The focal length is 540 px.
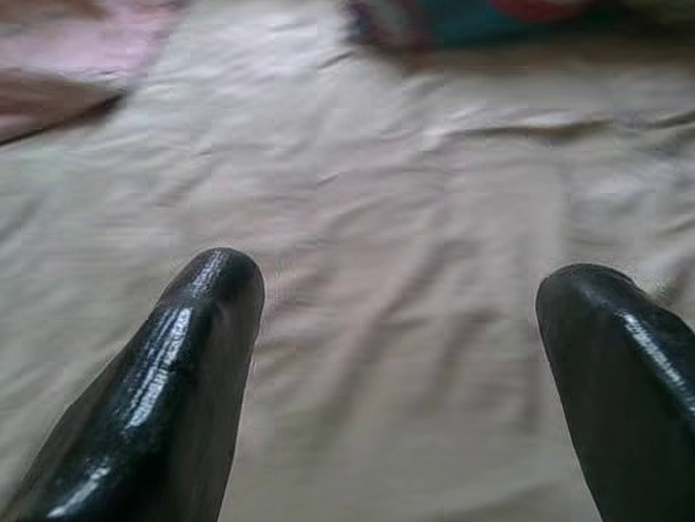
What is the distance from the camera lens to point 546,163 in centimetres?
60.1

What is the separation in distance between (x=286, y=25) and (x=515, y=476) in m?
0.882

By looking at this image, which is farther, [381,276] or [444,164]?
[444,164]

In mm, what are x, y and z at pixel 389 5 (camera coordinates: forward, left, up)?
(795, -62, 386)

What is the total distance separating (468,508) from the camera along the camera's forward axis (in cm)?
30.3

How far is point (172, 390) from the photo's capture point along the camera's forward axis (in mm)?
62

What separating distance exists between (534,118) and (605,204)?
0.193 metres

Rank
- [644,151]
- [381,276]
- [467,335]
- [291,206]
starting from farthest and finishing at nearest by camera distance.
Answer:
[644,151], [291,206], [381,276], [467,335]

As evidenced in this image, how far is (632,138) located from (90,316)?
0.622 meters

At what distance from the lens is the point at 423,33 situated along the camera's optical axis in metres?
0.817

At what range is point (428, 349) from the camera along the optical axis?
0.390 m

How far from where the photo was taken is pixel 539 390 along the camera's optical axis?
36.1 centimetres

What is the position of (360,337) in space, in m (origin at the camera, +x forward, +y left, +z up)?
(0.402, -0.009, -0.058)

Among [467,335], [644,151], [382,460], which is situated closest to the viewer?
[382,460]

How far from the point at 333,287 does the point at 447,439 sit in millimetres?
161

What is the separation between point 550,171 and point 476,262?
0.193 meters

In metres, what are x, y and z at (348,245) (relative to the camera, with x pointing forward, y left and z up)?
(0.491, 0.000, 0.015)

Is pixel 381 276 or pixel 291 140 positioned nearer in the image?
pixel 381 276

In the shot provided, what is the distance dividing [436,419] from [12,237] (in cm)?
42.1

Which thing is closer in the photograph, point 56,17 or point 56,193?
point 56,193

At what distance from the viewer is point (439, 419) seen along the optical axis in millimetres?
347

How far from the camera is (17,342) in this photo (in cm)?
40.5

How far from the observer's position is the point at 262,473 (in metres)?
0.322
